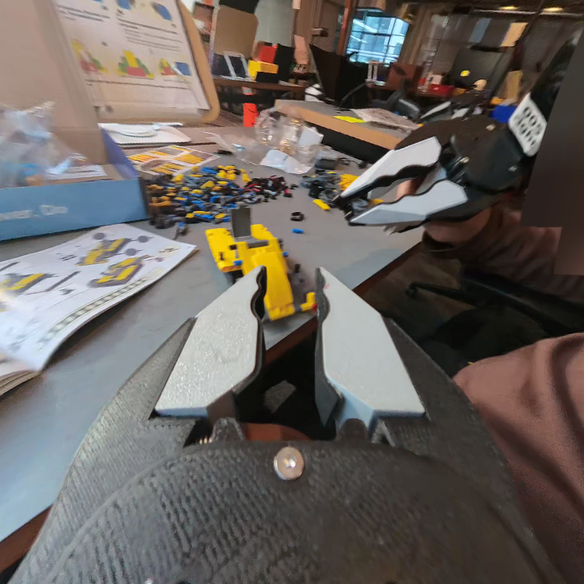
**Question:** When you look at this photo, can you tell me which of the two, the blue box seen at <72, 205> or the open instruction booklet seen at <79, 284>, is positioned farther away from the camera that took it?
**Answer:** Checking the blue box seen at <72, 205> against the open instruction booklet seen at <79, 284>, the farther from the camera turns out to be the blue box.

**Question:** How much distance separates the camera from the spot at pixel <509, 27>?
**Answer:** The spot at pixel <509, 27> sits 4506 millimetres from the camera.

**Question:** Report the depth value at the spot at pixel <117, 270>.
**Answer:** The spot at pixel <117, 270> appears at a camera distance of 256 millimetres.

